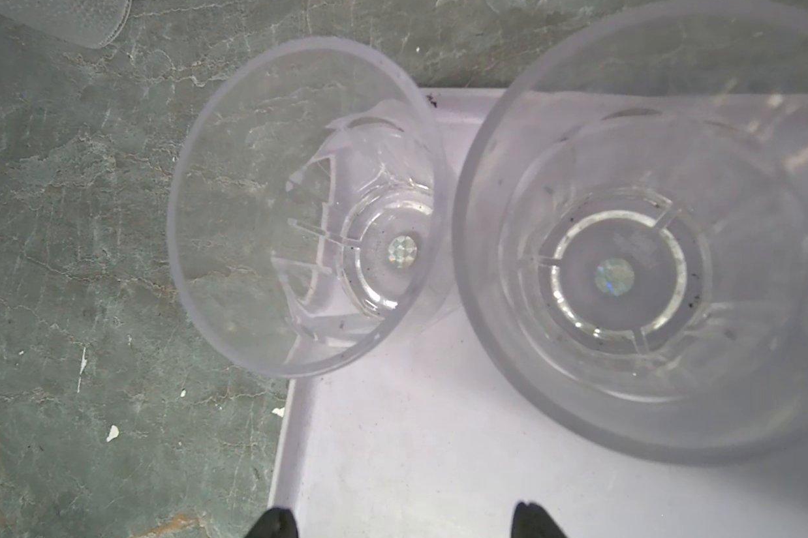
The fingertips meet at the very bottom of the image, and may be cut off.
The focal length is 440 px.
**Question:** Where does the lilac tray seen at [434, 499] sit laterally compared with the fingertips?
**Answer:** right by 1.5 cm

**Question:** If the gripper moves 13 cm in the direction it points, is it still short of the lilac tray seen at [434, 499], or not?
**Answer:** no

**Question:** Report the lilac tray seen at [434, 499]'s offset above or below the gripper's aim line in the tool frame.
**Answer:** down by 7.3 cm

